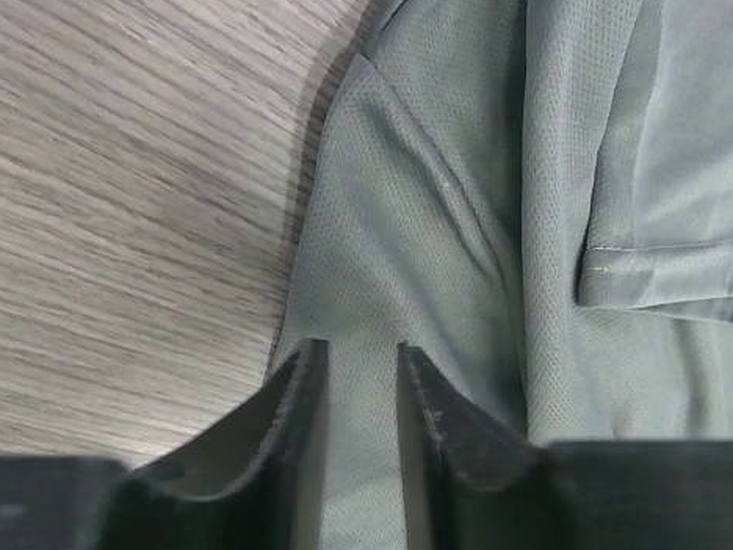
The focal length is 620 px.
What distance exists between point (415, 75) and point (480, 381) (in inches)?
3.70

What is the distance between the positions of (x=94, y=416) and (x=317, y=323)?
59 millimetres

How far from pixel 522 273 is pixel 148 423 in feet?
0.362

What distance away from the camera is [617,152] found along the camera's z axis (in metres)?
0.184

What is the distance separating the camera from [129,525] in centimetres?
3.7

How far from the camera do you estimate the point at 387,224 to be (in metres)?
0.165

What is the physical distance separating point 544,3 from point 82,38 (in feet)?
0.336

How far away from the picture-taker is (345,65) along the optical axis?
0.487ft

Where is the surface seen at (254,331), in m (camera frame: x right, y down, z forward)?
(-0.029, 0.015, 0.159)

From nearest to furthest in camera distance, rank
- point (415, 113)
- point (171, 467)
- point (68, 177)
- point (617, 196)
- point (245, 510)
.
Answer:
point (245, 510) < point (171, 467) < point (68, 177) < point (415, 113) < point (617, 196)

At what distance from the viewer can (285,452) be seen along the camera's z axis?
83mm

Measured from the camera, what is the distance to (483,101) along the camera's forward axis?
16.3 cm

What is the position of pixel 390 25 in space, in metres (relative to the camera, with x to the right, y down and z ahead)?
(0.006, -0.060, 0.149)

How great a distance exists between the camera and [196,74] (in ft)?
0.445

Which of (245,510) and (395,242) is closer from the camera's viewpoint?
(245,510)

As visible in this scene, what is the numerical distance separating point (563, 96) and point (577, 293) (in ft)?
0.203

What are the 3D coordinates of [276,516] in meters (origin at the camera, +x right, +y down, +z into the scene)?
(-0.010, 0.027, 0.069)

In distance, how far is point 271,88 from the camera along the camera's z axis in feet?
0.469

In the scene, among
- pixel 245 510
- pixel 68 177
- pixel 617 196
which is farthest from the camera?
pixel 617 196

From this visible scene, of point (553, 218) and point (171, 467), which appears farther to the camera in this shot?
point (553, 218)

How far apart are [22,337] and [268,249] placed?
0.059m

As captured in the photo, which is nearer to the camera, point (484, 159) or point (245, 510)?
point (245, 510)

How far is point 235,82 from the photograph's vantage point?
139 millimetres
